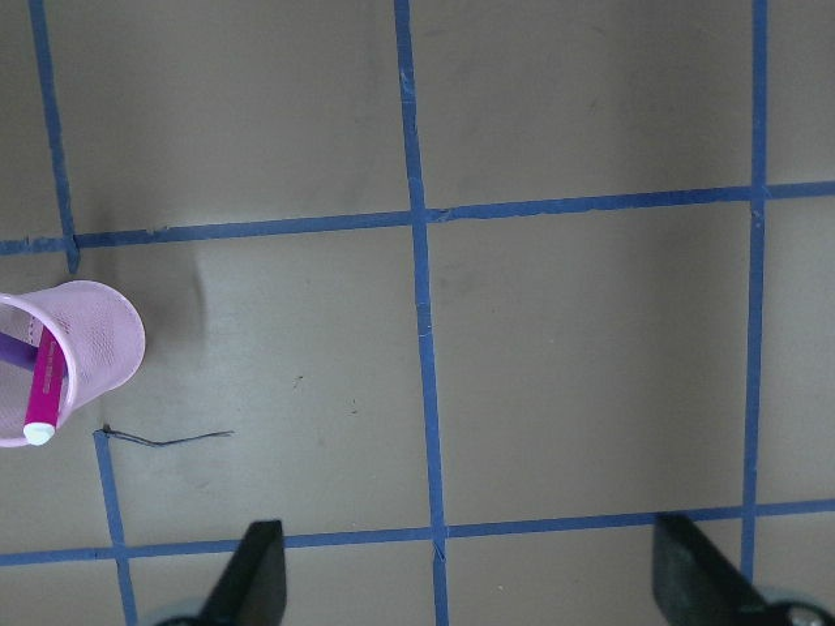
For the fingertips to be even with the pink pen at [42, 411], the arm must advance 18 cm.
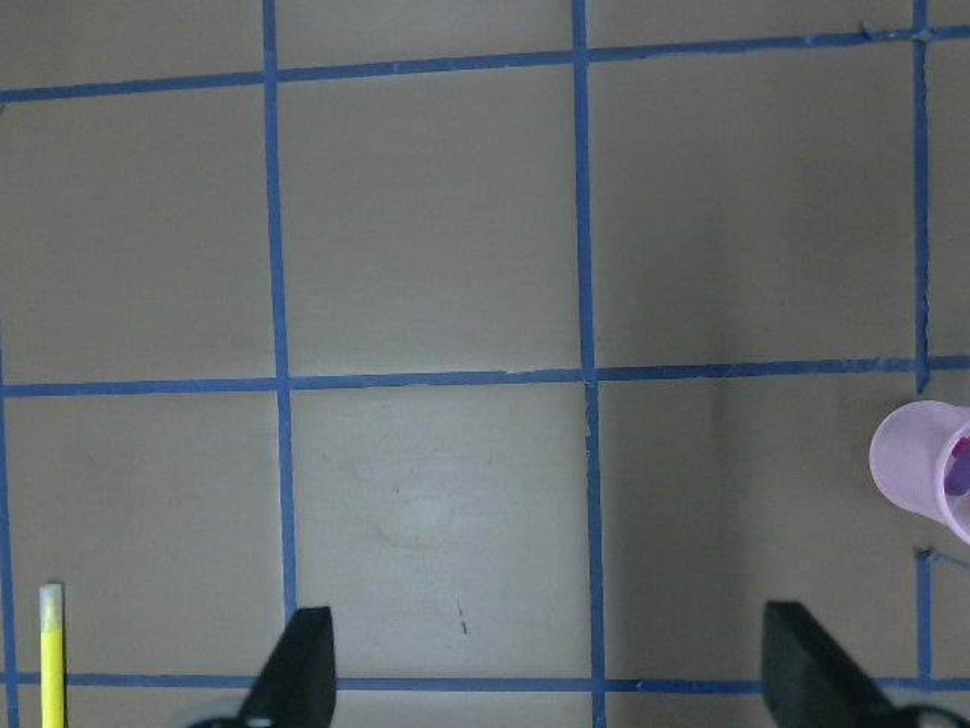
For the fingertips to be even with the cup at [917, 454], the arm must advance 29 cm.
